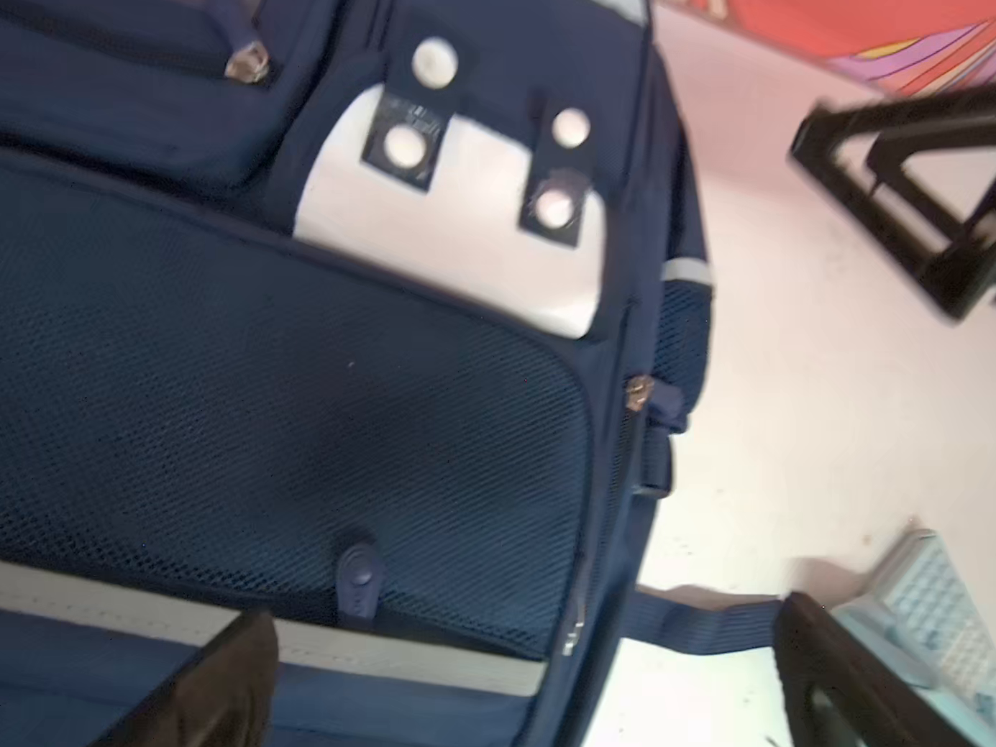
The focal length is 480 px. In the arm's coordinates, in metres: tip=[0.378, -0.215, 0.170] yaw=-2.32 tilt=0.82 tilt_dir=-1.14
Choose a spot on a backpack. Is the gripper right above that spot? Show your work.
Backpack: at (188, 385)
Spot straight below the gripper: (432, 588)
Error right in the picture ≈ -0.073 m
Error up in the picture ≈ 0.054 m
Picture right, in the arm's axes = (cos(yaw), sin(yaw)) = (cos(-2.32), sin(-2.32)) = (-0.681, -0.732)
Picture up, in the arm's axes = (-sin(yaw), cos(yaw)) = (0.732, -0.681)
Move = error right · picture right + error up · picture up = -0.073 · (-0.681, -0.732) + 0.054 · (0.732, -0.681) = (0.089, 0.017) m
Goal = tip + move = (0.378, -0.215) + (0.089, 0.017) = (0.467, -0.198) m
Length of the move = √(0.089² + 0.017²) = 0.091 m
Lined up (within 0.02 m)? 0.091 ≥ 0.02, so no
